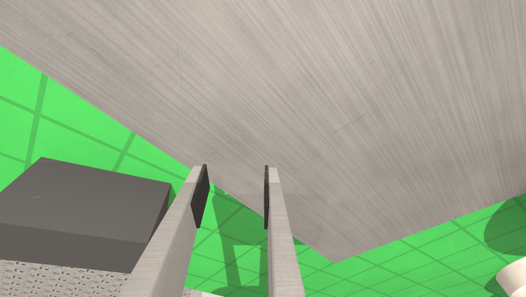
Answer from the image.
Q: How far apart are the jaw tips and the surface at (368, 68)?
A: 7.3 centimeters
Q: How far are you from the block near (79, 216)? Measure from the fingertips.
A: 7.4 centimeters
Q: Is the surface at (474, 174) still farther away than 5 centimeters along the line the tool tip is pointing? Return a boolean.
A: False
